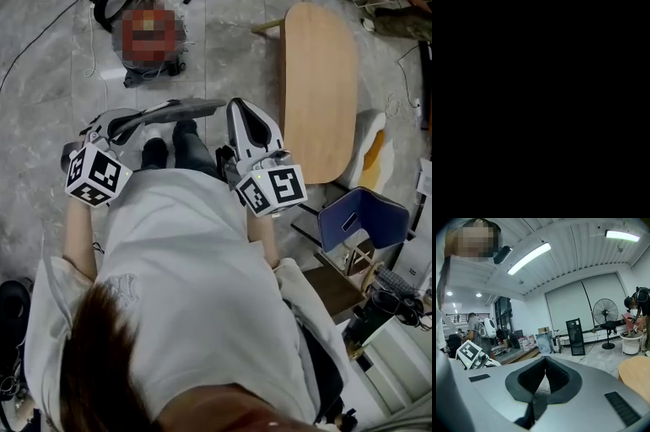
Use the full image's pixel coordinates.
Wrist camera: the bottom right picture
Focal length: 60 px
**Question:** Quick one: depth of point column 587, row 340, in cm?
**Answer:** about 212.5 centimetres

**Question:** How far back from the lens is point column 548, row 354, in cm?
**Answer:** about 228.9 centimetres

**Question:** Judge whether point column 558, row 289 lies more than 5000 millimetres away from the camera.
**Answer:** no

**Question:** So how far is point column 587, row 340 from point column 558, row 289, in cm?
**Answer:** about 260.7 centimetres

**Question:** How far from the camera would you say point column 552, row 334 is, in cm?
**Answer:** about 272.0 centimetres

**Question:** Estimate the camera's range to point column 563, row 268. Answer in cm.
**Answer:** about 183.1 centimetres

